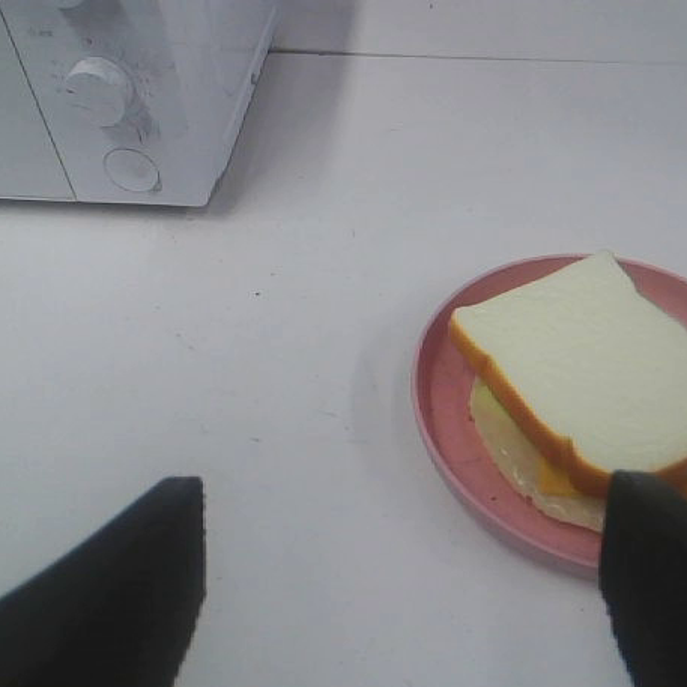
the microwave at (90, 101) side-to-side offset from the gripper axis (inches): left: 6.9
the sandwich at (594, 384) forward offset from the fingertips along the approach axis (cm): 23.8
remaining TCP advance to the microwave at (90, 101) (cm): 36.7
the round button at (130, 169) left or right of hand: left
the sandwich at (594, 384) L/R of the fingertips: right
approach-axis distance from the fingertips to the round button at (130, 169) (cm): 41.2
